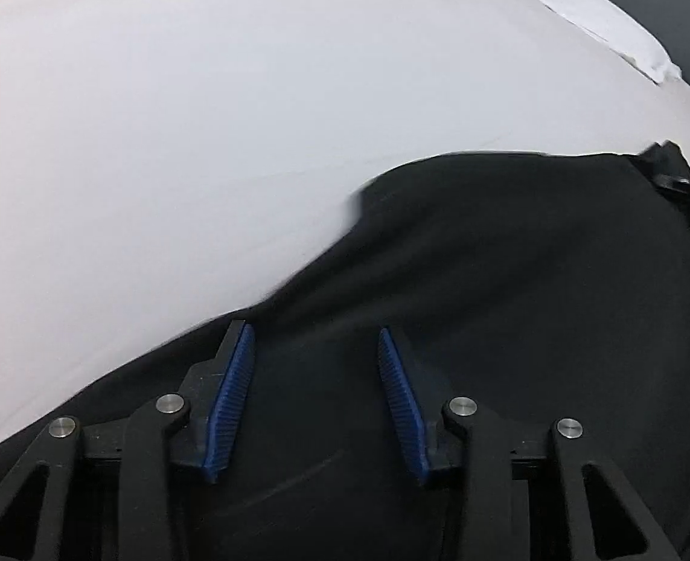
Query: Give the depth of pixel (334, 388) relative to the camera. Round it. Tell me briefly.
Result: Close to 5 in.
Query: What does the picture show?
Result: An open black gripper with blue pads is positioned over black fabric lying on a white cloth surface.
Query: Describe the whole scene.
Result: A piece of black fabric is spread over a smooth white cloth surface, with a small bunched dark part at the right edge. The two fingers of a black gripper with blue ridged pads reach in from the bottom, held open over the fabric. A bit of white material and a dark grey area show in the top right corner.
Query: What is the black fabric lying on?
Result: A white cloth surface
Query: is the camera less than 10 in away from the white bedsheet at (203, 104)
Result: Yes.
